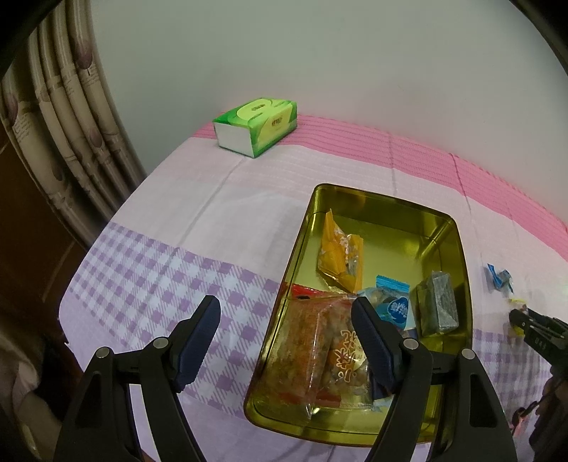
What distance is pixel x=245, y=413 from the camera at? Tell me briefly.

Its depth is about 11.3 centimetres.

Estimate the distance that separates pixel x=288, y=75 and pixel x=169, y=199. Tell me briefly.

Approximately 36.7 centimetres.

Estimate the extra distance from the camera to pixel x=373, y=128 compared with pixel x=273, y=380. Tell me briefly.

28.1 centimetres.

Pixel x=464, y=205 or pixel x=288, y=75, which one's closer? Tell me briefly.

Pixel x=464, y=205, I think.

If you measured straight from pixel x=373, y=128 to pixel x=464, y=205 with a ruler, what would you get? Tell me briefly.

They're about 26.1 centimetres apart.

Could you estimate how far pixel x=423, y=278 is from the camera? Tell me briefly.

That's 21.8 centimetres.

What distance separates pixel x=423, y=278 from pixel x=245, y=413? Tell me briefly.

Around 22.8 centimetres, point to point.

